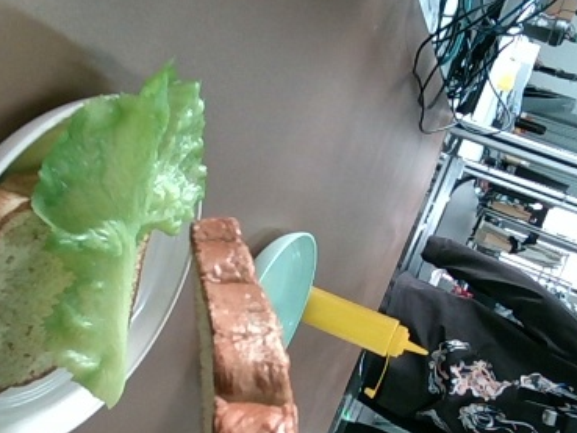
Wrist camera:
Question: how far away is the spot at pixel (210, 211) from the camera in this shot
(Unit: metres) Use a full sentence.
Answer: Seen from the camera, the spot at pixel (210, 211) lies at a depth of 0.476 metres.

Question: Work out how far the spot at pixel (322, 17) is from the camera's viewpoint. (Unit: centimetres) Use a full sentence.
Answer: The distance from the camera to the spot at pixel (322, 17) is 54.3 centimetres.

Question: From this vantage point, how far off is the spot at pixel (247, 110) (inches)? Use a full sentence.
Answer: Along the camera's viewing axis, the spot at pixel (247, 110) is 18.6 inches out.

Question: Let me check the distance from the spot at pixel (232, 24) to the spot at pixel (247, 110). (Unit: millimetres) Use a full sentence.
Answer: The real-world distance between the spot at pixel (232, 24) and the spot at pixel (247, 110) is approximately 77 millimetres.

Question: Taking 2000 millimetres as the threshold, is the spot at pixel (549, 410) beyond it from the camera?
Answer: no

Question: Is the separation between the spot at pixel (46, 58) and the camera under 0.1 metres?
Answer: no

